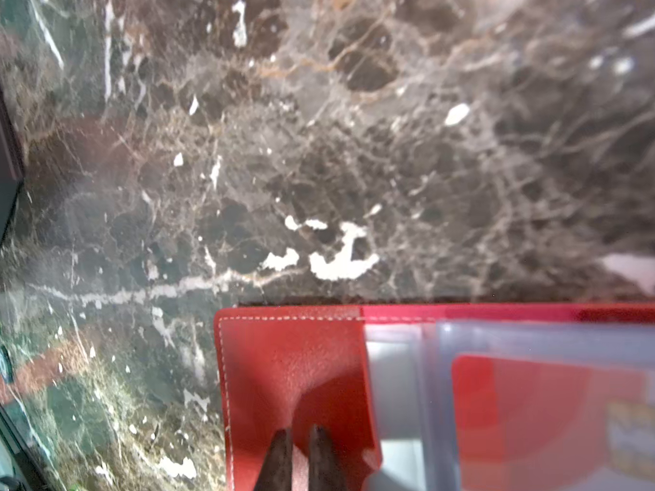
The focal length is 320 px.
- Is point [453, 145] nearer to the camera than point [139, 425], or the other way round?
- Point [453, 145]
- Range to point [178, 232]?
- 12.9 cm
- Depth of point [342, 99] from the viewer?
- 8.6 cm
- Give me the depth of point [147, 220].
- 14.1 cm
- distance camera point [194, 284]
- 12.7 cm
